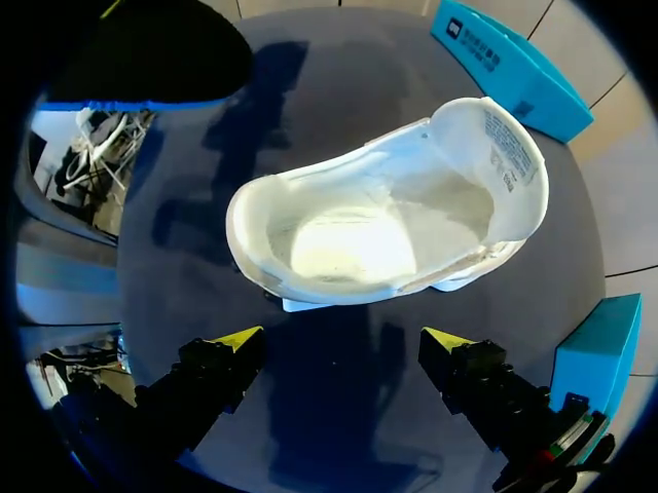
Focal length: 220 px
### How much distance separates the camera from pixel <512, 283>?
20.4 cm

### Give the depth of pixel <325, 254> relative to the camera.
17.5 cm

### camera distance: pixel <296, 349> less than pixel <260, 262>? Return a boolean.
False

### How far does pixel <384, 238> lie from the point of view of this shot?
18.2 cm

### I want to know how far pixel <355, 307> is from the camera.
19.2 cm

### How far is pixel <437, 365> from where the picture was taken?
8.4 cm

### How far is pixel <325, 254> away from pixel <512, 283>?
22.6 cm

